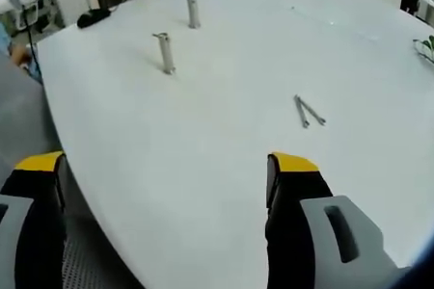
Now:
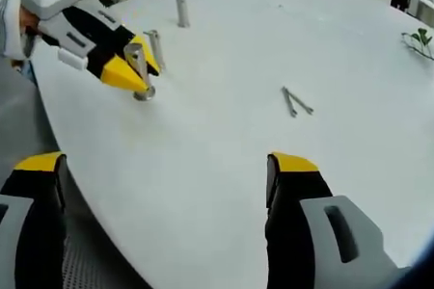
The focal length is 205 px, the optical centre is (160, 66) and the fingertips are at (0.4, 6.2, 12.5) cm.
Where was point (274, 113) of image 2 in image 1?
[286, 122]
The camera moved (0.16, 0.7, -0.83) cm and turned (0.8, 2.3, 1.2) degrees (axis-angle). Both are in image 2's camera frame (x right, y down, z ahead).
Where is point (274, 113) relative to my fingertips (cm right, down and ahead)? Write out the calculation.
In image 1: (286, 122)
Lens distortion: too large to triangulate
Depth by eye ≈ 20.9 cm
Right of the camera ≈ 13.4 cm
Down from the camera ≈ 5.5 cm
From the fingertips = (right, down, depth) - fingertips = (13.4, 5.5, 20.9) - (0.4, 6.2, 12.5) = (13.0, -0.7, 8.4) cm
If I closed now, would that point be between the fingertips? no
